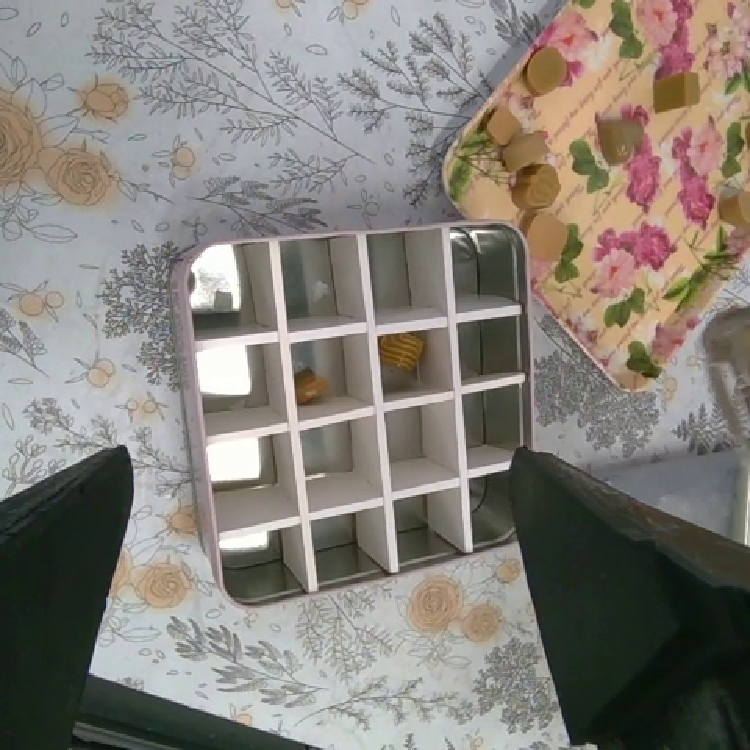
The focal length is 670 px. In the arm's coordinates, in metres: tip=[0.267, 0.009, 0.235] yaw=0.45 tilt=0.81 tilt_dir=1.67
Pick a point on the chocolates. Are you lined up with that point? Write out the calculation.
Chocolates: pixel (621, 136)
Going straight down, the gripper lands at: (196, 377)
Gap right in the picture ≈ 0.266 m
Gap up in the picture ≈ 0.137 m
Picture right, in the arm's axes = (cos(yaw), sin(yaw)) = (cos(0.45), sin(0.45)) = (0.900, 0.435)
Picture up, in the arm's axes = (-sin(yaw), cos(yaw)) = (-0.435, 0.900)
Move = gap right × picture right + gap up × picture up = 0.266 × (0.900, 0.435) + 0.137 × (-0.435, 0.900) = (0.180, 0.239) m
New position = tip + move = (0.267, 0.009) + (0.180, 0.239) = (0.447, 0.248) m
Length of the move = √(0.180² + 0.239²) = 0.299 m
Lined up (within 0.02 m)? 0.299 ≥ 0.02, so no
